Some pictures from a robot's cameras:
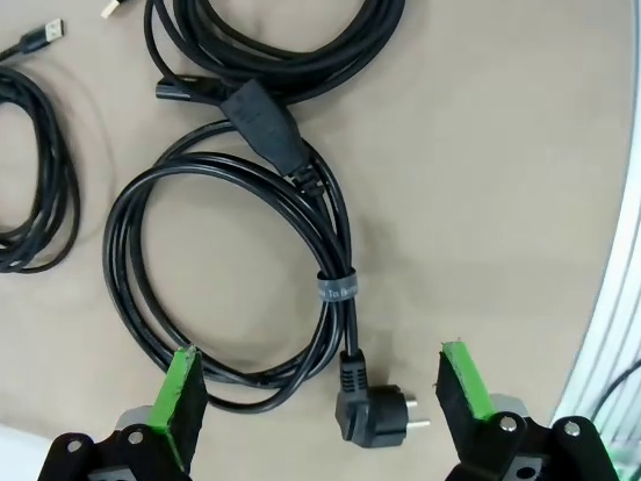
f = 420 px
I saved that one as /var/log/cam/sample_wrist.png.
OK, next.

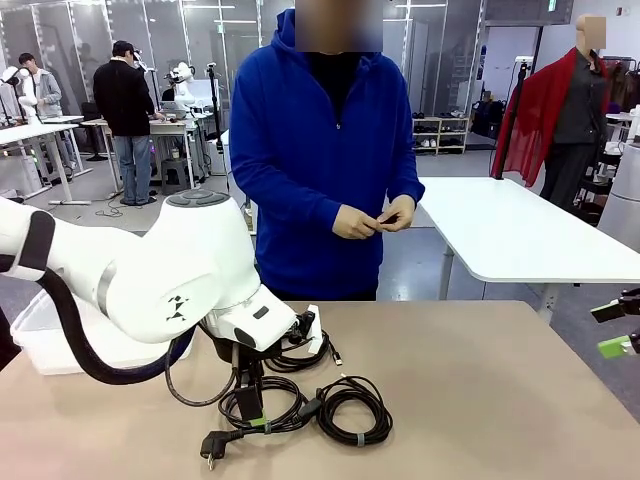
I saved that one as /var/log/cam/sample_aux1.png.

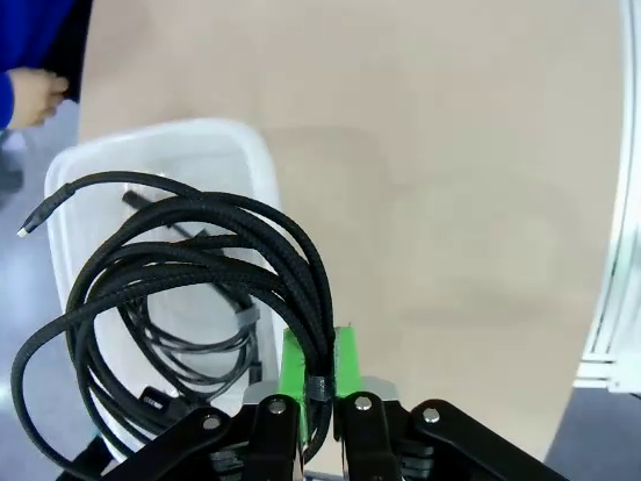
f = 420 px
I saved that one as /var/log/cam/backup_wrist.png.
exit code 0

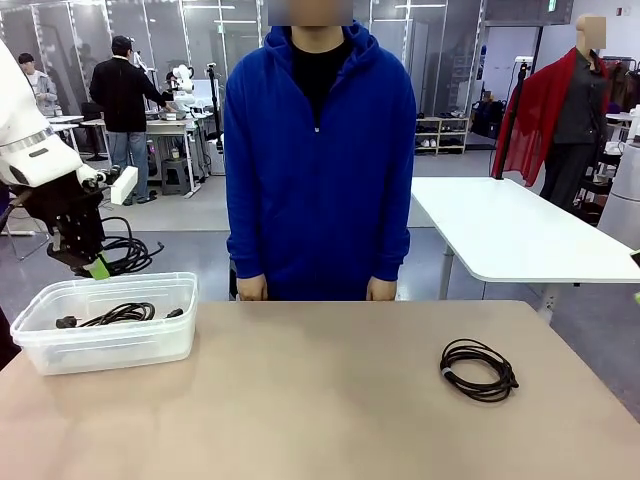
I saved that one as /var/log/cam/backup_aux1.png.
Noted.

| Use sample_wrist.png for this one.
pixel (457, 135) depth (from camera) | 203 millimetres |
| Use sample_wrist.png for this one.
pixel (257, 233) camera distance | 227 millimetres |
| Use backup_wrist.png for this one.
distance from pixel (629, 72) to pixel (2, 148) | 2134 millimetres |
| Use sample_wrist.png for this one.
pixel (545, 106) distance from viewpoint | 194 millimetres |
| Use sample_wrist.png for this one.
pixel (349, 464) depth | 263 millimetres |
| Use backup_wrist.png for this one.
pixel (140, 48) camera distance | 401 millimetres |
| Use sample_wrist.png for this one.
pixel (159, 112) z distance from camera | 215 millimetres |
